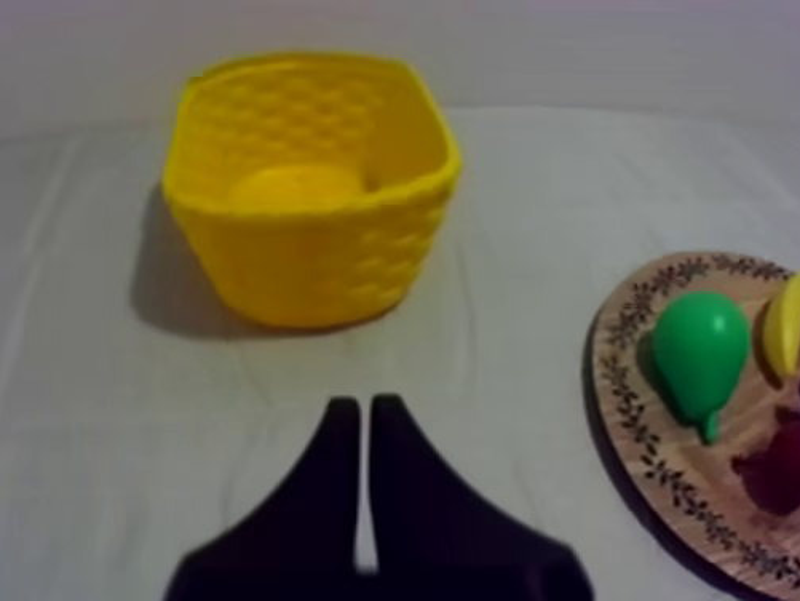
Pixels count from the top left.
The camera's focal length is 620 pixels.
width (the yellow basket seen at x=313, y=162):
17 centimeters
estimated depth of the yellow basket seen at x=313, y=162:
57 centimeters
